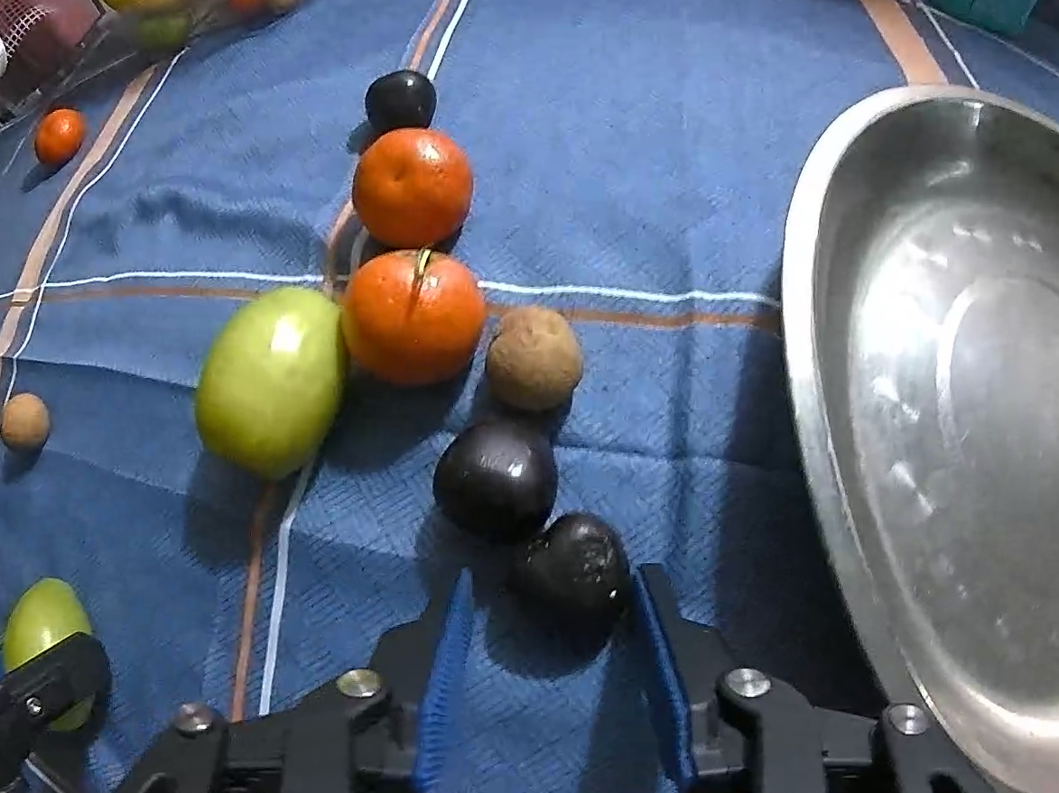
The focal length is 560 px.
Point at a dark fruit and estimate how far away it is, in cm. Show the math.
Pixel: (495, 484)
Endpoints: (440, 459), (554, 497)
Span in pixels = √((554 - 440)² + (497 - 459)²) = 120 px
Real span ≈ 2.7 cm
Distance = focal length · real span / span in pixels = 560 · 2.7 / 120 = 12.6 cm
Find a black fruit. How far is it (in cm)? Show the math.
Pixel: (571, 573)
Endpoints: (538, 615), (618, 535)
Span in pixels = √((618 - 538)² + (615 - 535)²) = 113 px
Real span ≈ 2.4 cm
Distance = focal length · real span / span in pixels = 560 · 2.4 / 113 = 11.9 cm
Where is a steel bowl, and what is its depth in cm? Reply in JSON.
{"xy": [1017, 390], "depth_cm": 12.7}
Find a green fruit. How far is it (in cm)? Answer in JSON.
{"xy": [274, 369], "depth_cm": 11.8}
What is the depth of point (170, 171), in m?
0.192
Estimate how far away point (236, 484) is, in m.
0.145
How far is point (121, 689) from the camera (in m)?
0.131
